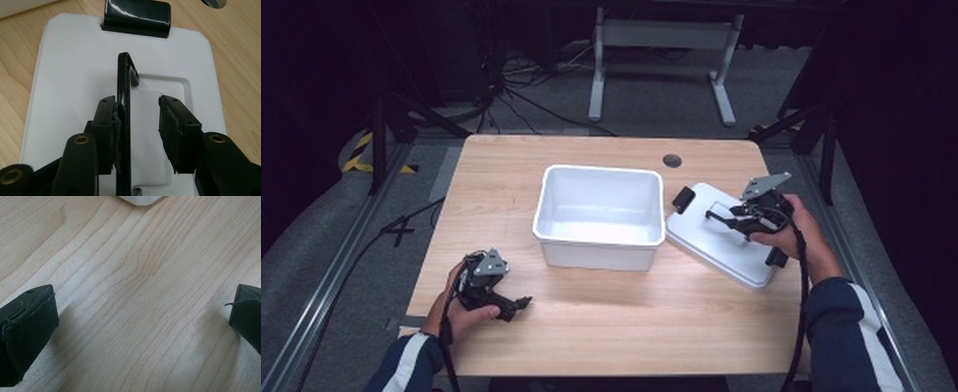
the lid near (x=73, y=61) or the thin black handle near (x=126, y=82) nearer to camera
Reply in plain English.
Between the thin black handle near (x=126, y=82) and the lid near (x=73, y=61), the nearer to the camera turns out to be the thin black handle.
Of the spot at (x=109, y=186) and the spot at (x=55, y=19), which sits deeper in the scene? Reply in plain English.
Out of the spot at (x=109, y=186) and the spot at (x=55, y=19), the one further from the camera is the spot at (x=55, y=19).
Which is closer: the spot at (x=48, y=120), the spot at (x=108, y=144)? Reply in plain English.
Of the spot at (x=48, y=120) and the spot at (x=108, y=144), the lower depth value goes to the spot at (x=108, y=144).
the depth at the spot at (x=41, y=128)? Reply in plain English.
The camera sees the spot at (x=41, y=128) at a depth of 13.2 centimeters.
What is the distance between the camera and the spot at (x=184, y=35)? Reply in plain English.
From where the picture was taken, the spot at (x=184, y=35) is about 19.2 centimeters away.
